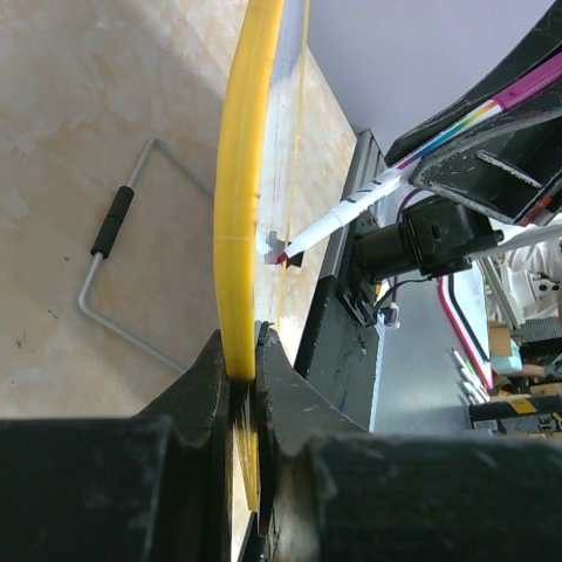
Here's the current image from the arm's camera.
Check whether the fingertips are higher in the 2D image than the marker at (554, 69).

no

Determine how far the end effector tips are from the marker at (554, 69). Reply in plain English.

approx 19.3 centimetres

